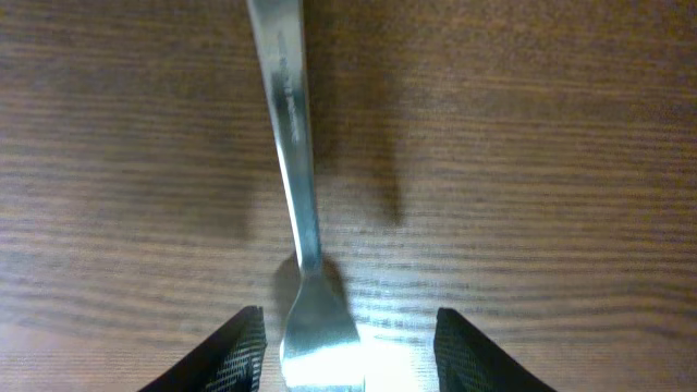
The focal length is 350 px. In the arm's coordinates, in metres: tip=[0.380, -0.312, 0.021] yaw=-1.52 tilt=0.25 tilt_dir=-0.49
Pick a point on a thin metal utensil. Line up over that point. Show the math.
Thin metal utensil: at (322, 359)
Spot straight below the gripper: (334, 279)
Offset right in the picture ~ -0.005 m
Offset up in the picture ~ -0.023 m
Picture right, in the arm's axes = (cos(yaw), sin(yaw)) = (cos(-1.52), sin(-1.52)) = (0.051, -0.999)
Picture up, in the arm's axes = (-sin(yaw), cos(yaw)) = (0.999, 0.051)
Move = offset right * picture right + offset up * picture up = -0.005 * (0.051, -0.999) + (-0.023) * (0.999, 0.051) = (-0.023, 0.004) m
Goal = tip + move = (0.380, -0.312) + (-0.023, 0.004) = (0.357, -0.308) m
Distance to move = sqrt((-0.023)**2 + 0.004**2) = 0.023 m
Lined up already (within 0.02 m)? 0.023 >= 0.02, so no
